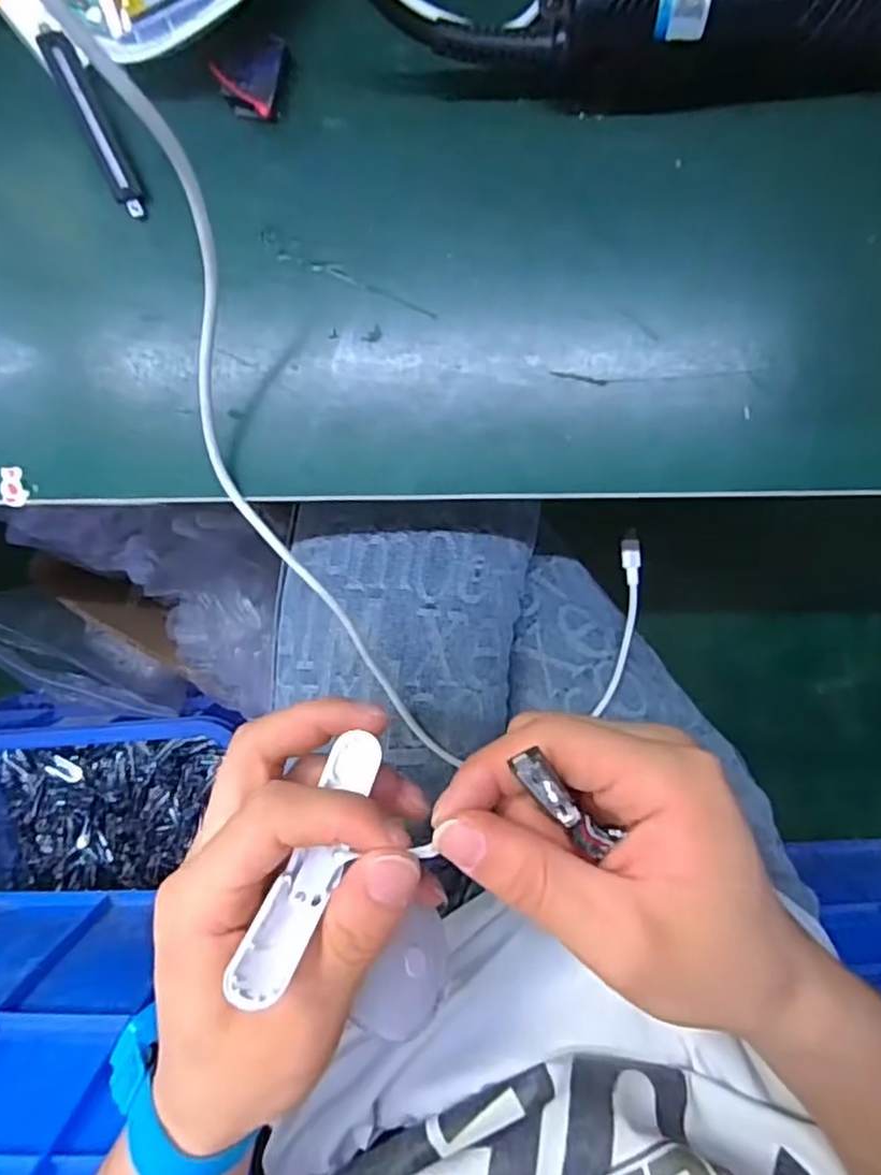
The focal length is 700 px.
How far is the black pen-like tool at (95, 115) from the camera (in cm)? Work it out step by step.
Edge pixels: (46, 30), (145, 219)
Real span parallel to the image plane ≈ 7.6 cm
Apparent span = √((145 − 46)² + (219 − 30)²) = 213 px
Distance from the camera = focal length × real span ÷ apparent span = 700 × 7.6 ÷ 213 = 25.0 cm
